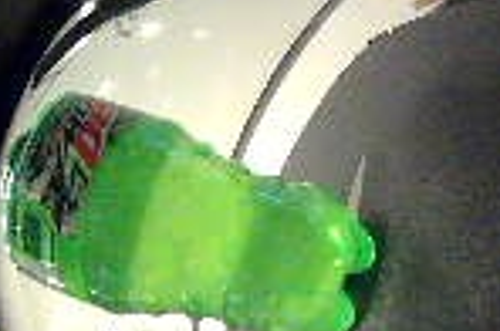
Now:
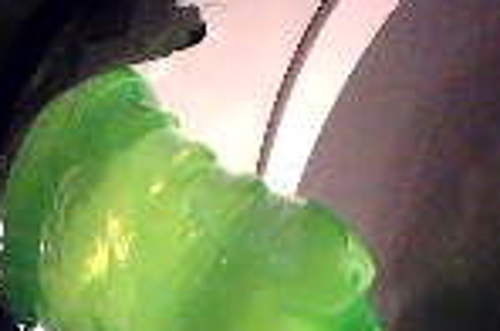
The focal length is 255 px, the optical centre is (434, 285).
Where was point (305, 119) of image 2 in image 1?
hidden
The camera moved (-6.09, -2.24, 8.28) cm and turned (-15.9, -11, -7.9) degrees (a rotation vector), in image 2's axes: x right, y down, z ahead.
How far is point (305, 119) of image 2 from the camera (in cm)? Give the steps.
In image 1: hidden, so can't triangulate
Depth by eye ≈ 61.0 cm
